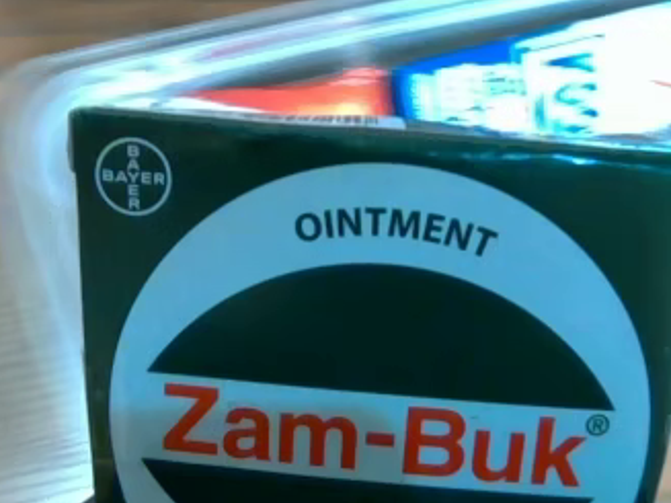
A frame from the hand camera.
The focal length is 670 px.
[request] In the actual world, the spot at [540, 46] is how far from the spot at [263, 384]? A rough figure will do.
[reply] 22cm.
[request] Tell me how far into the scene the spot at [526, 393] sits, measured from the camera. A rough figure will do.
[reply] 6cm.
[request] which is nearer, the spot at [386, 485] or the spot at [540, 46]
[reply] The spot at [386, 485].
